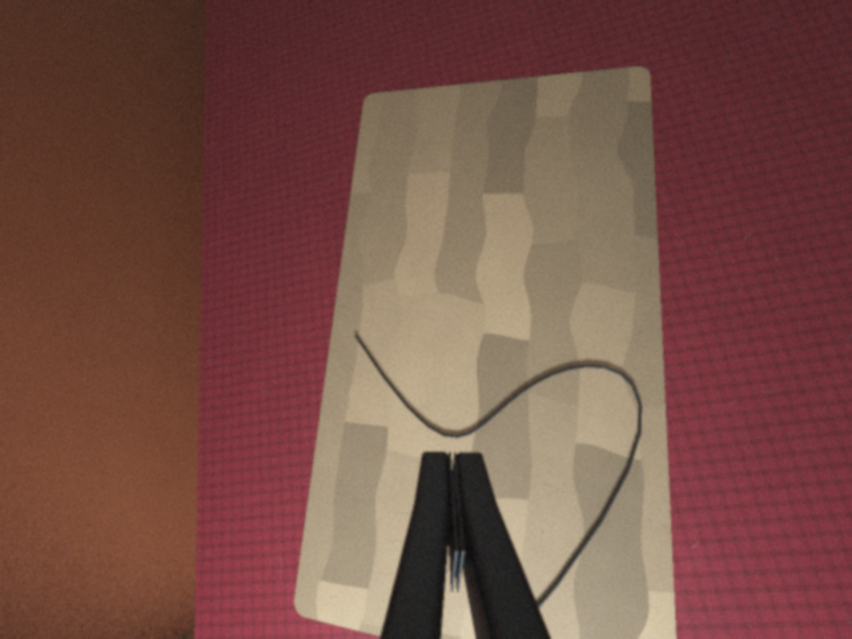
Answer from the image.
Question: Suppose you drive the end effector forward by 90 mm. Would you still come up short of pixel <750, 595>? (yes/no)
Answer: No.

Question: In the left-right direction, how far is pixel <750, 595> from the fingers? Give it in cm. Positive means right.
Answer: 26.9

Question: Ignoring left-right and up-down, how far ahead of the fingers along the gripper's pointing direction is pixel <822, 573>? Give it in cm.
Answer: 7.1

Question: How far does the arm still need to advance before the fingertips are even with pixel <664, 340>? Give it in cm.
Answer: 21.6

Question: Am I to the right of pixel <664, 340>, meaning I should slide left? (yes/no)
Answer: No.

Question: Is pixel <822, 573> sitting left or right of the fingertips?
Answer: right

